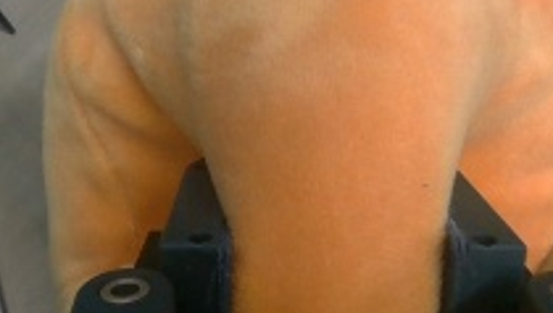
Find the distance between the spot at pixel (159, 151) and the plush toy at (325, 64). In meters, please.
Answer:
0.038
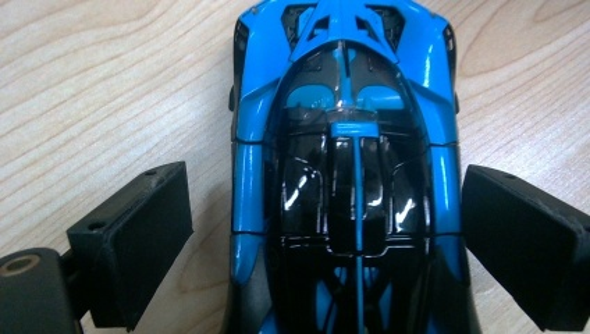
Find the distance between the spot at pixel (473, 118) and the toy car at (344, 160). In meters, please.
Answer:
0.071
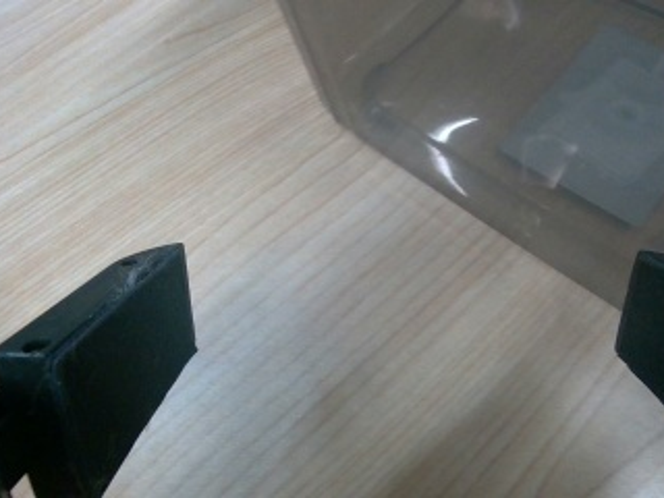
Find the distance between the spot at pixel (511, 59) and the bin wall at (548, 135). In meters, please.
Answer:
0.039
